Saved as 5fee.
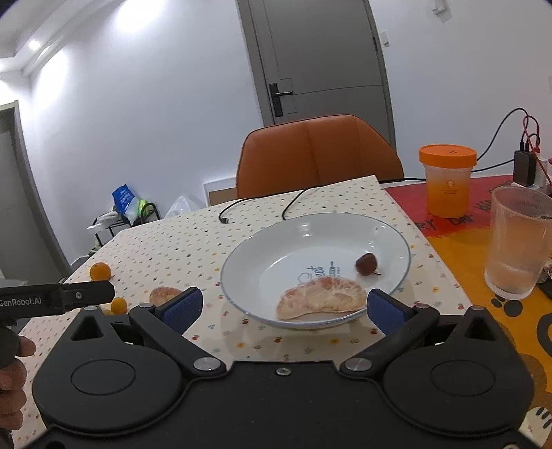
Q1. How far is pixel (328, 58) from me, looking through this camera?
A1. 140.9 centimeters.

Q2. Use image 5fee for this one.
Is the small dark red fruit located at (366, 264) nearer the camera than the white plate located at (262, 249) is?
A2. Yes.

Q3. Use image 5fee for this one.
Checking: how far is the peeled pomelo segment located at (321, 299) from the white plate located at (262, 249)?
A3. 12.6 centimeters.

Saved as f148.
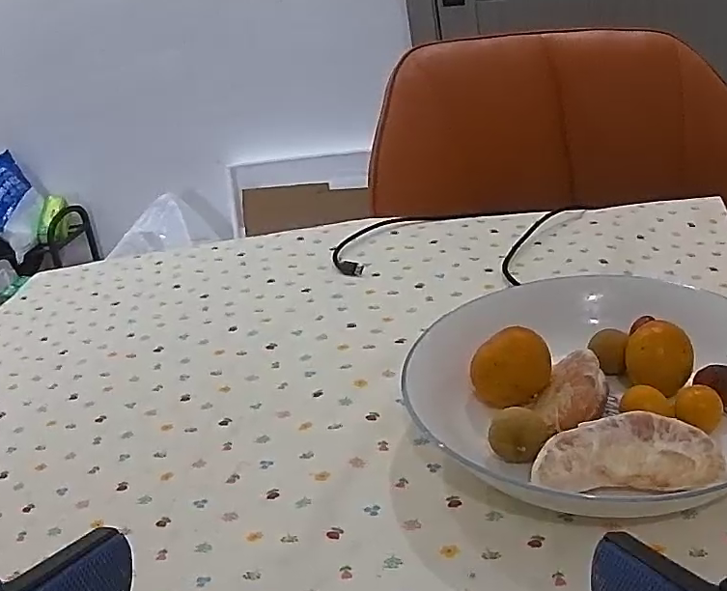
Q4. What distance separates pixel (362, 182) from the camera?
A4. 185.4 centimeters.

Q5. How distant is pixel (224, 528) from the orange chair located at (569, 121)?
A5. 63.1 centimeters.

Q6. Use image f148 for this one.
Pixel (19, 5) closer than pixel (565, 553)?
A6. No.

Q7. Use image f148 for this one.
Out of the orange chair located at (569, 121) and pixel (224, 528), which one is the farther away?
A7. The orange chair located at (569, 121).

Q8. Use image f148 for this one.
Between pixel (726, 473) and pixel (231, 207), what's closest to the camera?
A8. Pixel (726, 473).

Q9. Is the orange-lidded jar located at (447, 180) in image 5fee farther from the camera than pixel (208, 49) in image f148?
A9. No.

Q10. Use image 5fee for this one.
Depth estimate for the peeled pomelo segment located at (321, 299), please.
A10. 23.4 centimeters.

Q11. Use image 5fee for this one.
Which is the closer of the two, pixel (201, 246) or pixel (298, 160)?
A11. Pixel (201, 246).

